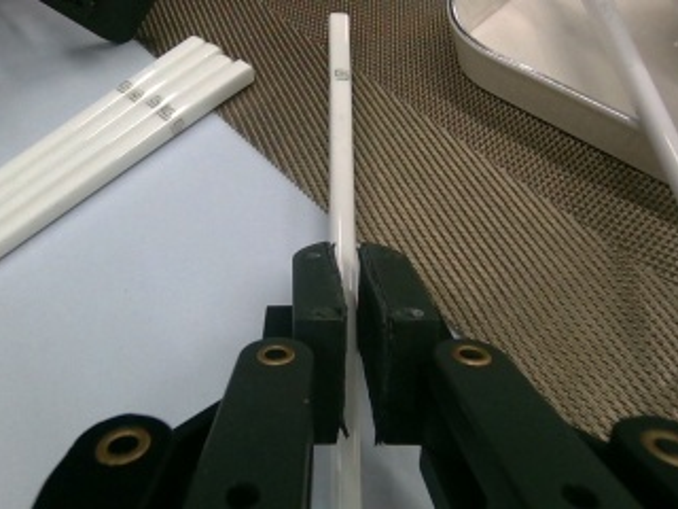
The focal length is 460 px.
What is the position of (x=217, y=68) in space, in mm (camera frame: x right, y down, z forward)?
(-41, -63, 153)

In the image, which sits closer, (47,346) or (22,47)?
(47,346)

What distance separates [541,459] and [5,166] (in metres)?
0.16

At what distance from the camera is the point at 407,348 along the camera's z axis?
7.3cm

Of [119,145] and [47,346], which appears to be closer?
[47,346]

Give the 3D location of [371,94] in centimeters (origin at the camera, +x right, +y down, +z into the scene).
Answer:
(1.1, -5.4, 15.7)

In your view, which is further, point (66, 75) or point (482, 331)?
point (66, 75)

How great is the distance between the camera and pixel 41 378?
0.356ft

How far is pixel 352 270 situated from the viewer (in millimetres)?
100

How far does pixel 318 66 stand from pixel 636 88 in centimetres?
9.7

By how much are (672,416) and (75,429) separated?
0.443 feet

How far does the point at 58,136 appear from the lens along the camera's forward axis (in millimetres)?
140

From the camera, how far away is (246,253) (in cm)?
12.6

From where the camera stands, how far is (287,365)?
66 mm

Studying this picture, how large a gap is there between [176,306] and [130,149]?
0.176 feet

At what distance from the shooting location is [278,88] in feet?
0.52

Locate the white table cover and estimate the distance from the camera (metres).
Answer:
(73, 319), 0.116 metres

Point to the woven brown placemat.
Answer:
(496,213)

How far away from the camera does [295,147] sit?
0.14 m

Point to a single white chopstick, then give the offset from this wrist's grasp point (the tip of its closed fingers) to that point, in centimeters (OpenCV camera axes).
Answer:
[340,128], offset (-0.1, -4.5, 2.7)
